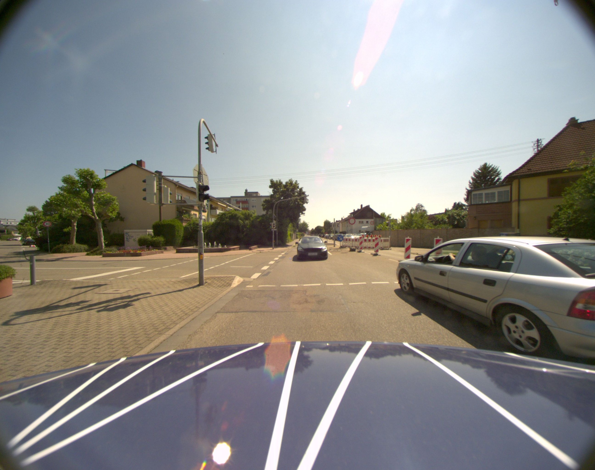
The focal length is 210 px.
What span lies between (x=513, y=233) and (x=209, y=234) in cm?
3272

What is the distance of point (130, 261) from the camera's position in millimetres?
15131

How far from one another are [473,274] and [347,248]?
16.8 metres

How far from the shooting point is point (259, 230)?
1141 inches

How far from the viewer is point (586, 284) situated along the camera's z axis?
6.52 feet

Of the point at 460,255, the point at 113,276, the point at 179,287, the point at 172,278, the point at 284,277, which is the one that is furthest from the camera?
the point at 113,276

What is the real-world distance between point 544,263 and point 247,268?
10.3 meters

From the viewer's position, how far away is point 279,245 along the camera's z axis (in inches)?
1149

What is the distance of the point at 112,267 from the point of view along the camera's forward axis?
41.1 ft

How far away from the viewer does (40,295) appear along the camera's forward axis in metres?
6.37

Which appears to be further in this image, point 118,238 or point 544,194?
point 118,238

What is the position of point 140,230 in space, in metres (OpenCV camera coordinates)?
(-23.29, -1.05, 30.75)

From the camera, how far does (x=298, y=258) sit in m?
13.7

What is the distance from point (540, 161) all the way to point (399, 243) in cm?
1325

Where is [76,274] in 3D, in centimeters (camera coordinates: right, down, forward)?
(-1085, 183, 1021)

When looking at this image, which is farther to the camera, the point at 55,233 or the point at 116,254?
the point at 55,233

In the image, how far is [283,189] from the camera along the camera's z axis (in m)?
32.4

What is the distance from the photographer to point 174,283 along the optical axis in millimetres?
7719

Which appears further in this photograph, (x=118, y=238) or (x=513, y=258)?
(x=118, y=238)

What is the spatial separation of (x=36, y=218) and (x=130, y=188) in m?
29.7

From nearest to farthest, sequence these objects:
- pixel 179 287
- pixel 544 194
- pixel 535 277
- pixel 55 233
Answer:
pixel 535 277, pixel 179 287, pixel 544 194, pixel 55 233

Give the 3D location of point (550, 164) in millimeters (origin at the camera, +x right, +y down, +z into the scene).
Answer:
(20844, -6004, 17282)

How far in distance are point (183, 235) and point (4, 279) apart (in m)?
23.7
